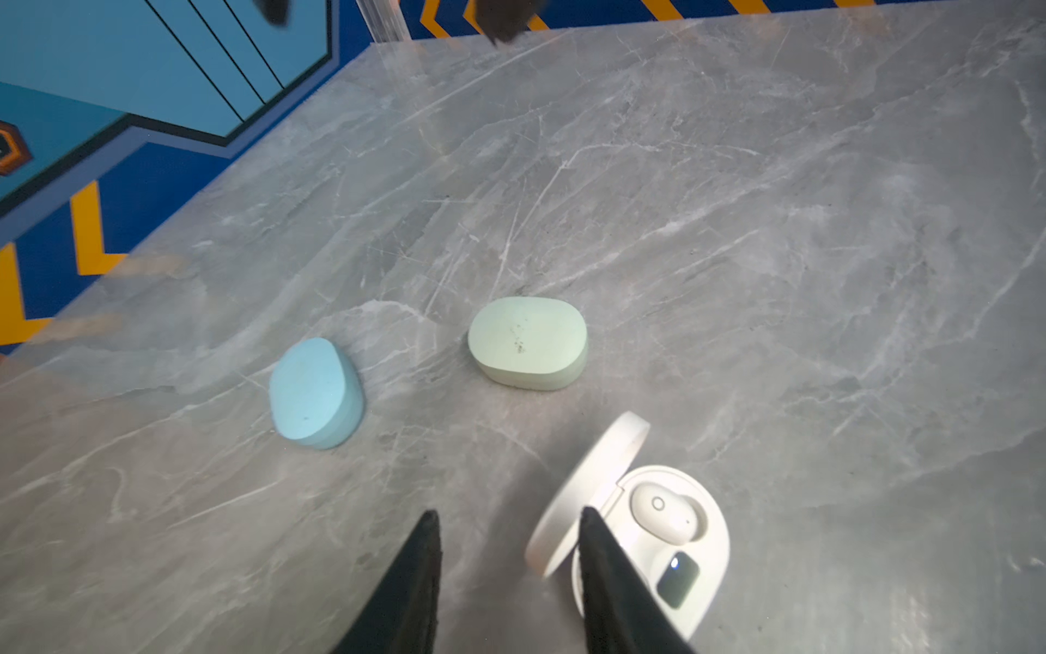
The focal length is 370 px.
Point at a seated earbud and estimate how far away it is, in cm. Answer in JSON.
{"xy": [662, 512], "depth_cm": 12.8}
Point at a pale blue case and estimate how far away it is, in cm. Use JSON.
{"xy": [314, 385], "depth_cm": 19.3}
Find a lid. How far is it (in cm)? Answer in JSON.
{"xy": [590, 484], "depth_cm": 12.1}
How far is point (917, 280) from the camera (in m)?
0.171
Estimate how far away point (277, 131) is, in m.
0.459
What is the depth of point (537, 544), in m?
0.120
